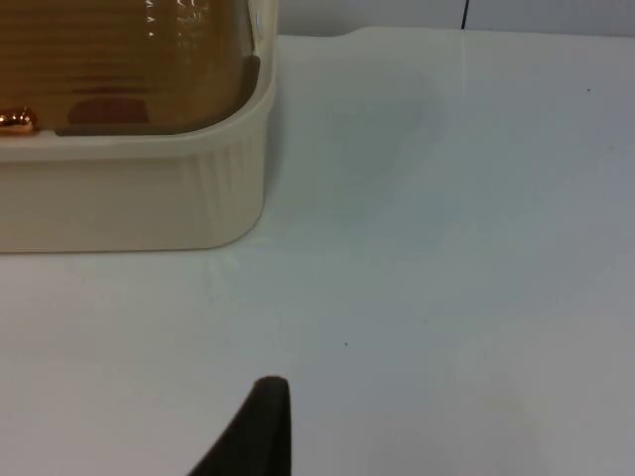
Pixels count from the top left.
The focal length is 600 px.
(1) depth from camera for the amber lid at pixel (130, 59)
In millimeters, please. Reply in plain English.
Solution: I'd say 383 mm.
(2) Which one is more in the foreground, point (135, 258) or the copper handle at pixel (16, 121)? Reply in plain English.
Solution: Going with the copper handle at pixel (16, 121).
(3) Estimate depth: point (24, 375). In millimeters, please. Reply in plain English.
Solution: Looks like 429 mm.
